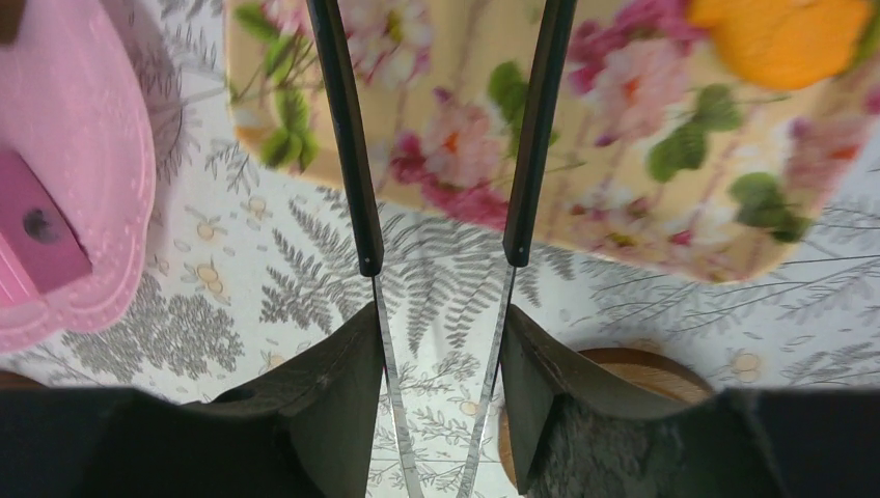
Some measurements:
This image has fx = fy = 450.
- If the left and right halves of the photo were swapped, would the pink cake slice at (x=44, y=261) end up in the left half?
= no
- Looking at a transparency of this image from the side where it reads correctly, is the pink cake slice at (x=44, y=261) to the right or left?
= left
